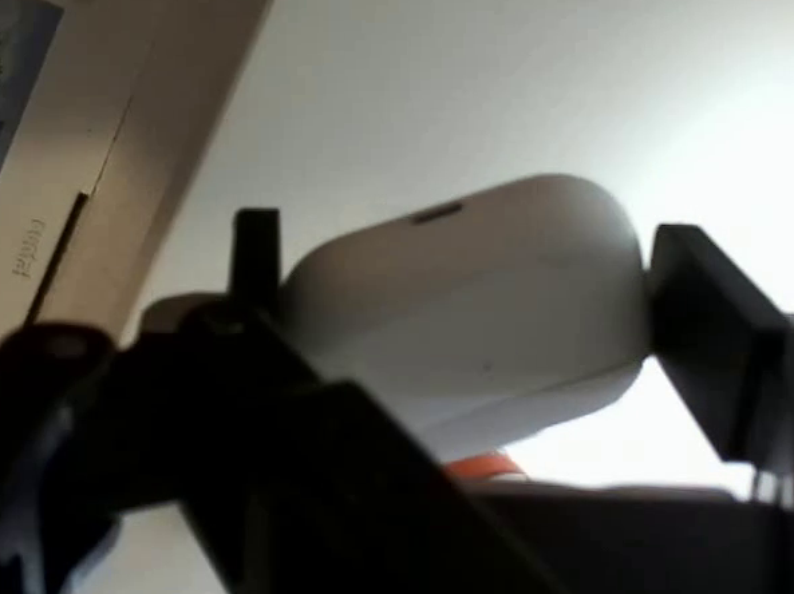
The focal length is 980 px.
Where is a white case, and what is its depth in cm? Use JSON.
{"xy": [469, 305], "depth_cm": 15.4}
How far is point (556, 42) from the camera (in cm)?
27.9
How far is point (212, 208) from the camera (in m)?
0.261
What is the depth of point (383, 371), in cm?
15.3
